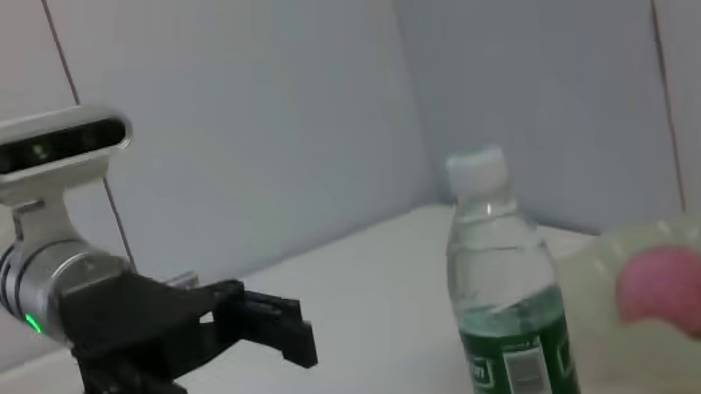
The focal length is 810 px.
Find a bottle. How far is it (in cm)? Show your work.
Location: (518, 333)
Edges: (456, 317), (562, 295)
Size in the image = √((562 - 456)² + (317 - 295)²) = 108 px
Actual size ≈ 5.8 cm
Distance from the camera = focal length × actual size / size in the image = 810 × 5.8 / 108 = 43.5 cm
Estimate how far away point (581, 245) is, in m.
0.765
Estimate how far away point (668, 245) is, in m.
0.555
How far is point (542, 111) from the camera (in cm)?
78.9
